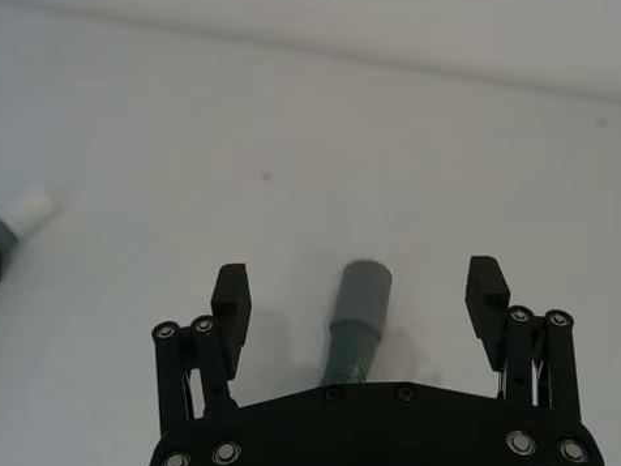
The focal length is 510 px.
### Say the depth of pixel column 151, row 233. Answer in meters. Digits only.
0.337

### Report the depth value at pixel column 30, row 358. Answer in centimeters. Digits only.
27.9

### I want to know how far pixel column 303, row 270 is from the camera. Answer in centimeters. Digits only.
31.6

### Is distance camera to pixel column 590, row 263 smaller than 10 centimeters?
No.

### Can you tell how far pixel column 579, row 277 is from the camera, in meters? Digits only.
0.312

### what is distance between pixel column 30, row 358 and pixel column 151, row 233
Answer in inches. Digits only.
3.9

